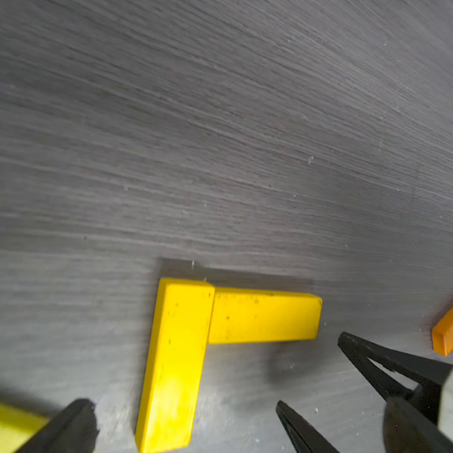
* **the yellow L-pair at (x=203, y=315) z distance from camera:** 171 millimeters
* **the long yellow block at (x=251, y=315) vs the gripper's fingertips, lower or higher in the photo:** Higher
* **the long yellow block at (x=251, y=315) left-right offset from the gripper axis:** Right 13 millimeters
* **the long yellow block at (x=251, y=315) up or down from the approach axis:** Down
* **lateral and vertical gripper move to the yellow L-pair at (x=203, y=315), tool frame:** Left 15 millimeters / down 21 millimeters
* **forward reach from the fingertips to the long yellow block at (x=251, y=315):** 88 millimeters
